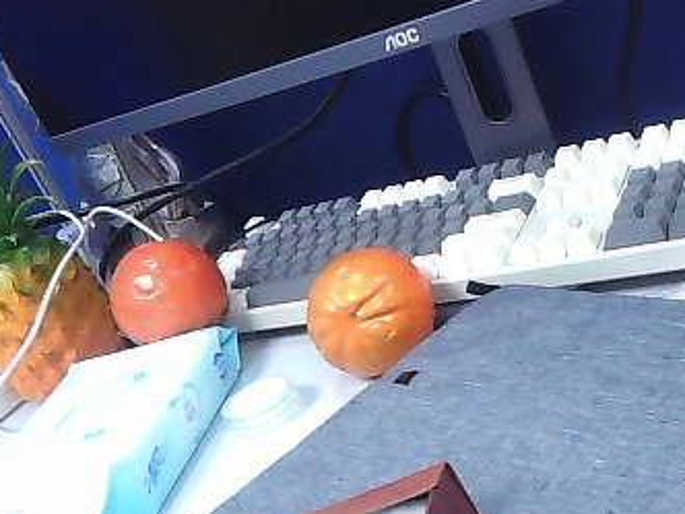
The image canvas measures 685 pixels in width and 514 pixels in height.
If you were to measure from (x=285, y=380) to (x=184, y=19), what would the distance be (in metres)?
0.24

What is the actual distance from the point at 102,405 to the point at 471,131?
0.32m

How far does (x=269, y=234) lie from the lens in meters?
0.76

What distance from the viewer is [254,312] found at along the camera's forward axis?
2.236 ft

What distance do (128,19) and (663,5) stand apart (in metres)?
0.35

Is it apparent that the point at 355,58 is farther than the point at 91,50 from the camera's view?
No

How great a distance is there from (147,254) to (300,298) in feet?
0.35

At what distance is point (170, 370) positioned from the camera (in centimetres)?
60.8

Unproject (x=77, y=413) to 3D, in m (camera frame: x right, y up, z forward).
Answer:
(-0.163, -0.098, 0.603)

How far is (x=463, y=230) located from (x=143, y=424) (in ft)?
0.77

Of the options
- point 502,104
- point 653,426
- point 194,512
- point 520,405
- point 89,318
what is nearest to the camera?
point 653,426

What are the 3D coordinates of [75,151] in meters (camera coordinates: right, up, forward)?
(-0.197, 0.077, 0.739)

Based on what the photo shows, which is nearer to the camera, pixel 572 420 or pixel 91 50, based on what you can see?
pixel 572 420

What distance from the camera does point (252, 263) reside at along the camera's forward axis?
2.406 ft

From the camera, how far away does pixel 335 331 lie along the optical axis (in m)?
0.55

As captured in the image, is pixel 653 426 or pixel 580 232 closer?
pixel 653 426

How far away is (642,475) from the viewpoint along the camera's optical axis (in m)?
0.33

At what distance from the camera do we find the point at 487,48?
65.5 centimetres

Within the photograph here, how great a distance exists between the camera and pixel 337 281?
21.85 inches

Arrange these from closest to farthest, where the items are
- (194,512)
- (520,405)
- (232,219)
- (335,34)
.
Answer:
(520,405)
(194,512)
(335,34)
(232,219)

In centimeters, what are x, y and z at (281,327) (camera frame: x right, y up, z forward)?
(-4.3, -5.0, 67.8)

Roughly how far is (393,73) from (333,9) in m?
0.17

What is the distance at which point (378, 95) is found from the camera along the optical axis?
2.509ft
